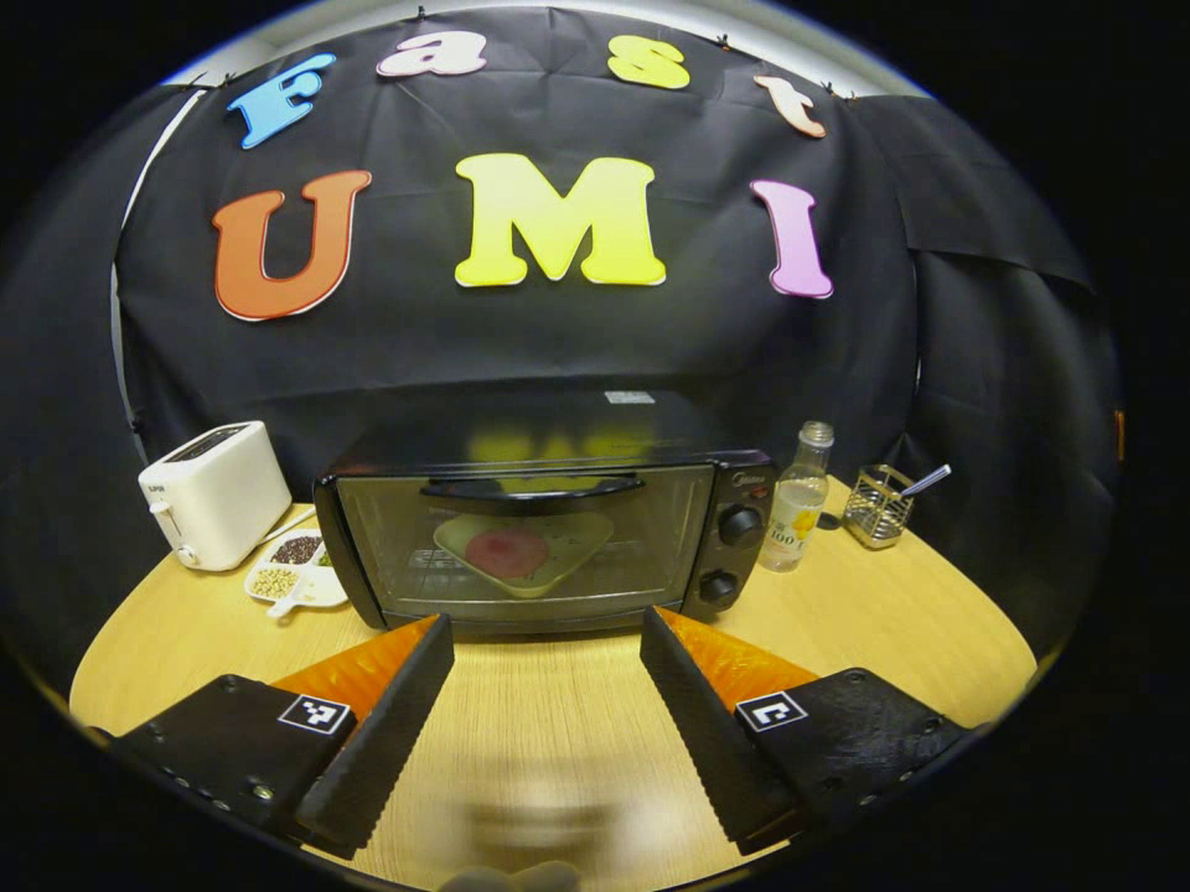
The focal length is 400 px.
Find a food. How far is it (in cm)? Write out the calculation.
Position in the image: (507, 553)
Edge pixels: (466, 559), (549, 547)
Apparent size = √((549 - 466)² + (559 - 547)²) = 84 px
True size ≈ 5.8 cm
Distance from the camera = focal length · true size / apparent size = 400 · 5.8 / 84 = 27.6 cm
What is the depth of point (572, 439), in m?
0.277
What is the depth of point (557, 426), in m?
0.308
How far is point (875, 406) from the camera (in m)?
0.651
